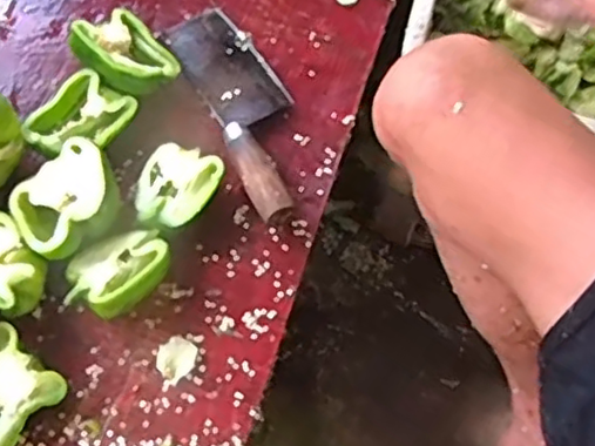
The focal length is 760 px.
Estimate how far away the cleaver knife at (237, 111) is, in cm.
62.3
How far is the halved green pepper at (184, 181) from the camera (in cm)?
58.9
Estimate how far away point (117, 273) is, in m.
0.53
